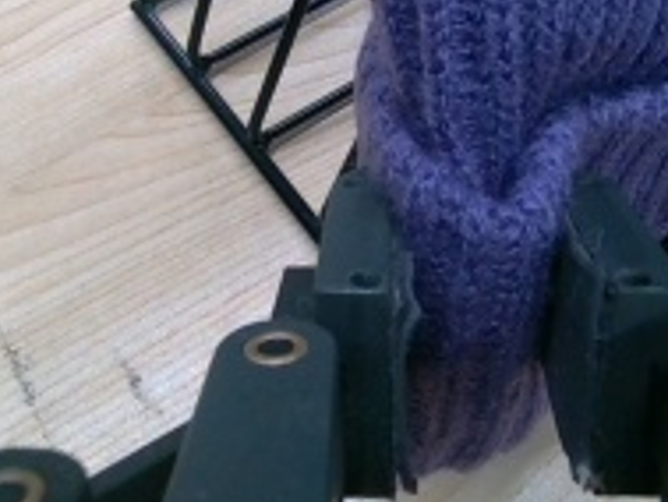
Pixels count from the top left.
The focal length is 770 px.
In this picture, how far from the camera is the spot at pixel (662, 305)?
A. 30 millimeters B. 46 millimeters C. 71 millimeters

C.

What's the straight distance from the spot at pixel (114, 12) over to the spot at pixel (425, 146)?
A. 118 millimeters B. 178 millimeters

B.

Please determine how far apart the spot at pixel (185, 93) and the spot at pixel (61, 65) are.
A. 110 millimeters B. 38 millimeters C. 77 millimeters D. 54 millimeters

B.

How much distance separates the camera from the spot at pixel (61, 65)?
A. 134 millimeters B. 223 millimeters

B.

Give an estimate of the distance between the spot at pixel (277, 146) and the spot at pixel (662, 305).
A. 73 millimeters B. 149 millimeters

B.

Find the distance between the spot at pixel (277, 146) and the camera.
A. 208 millimeters B. 109 millimeters

A.

Depth reading at the spot at pixel (425, 146)?
A. 82 millimeters B. 21 millimeters C. 33 millimeters D. 52 millimeters

A.

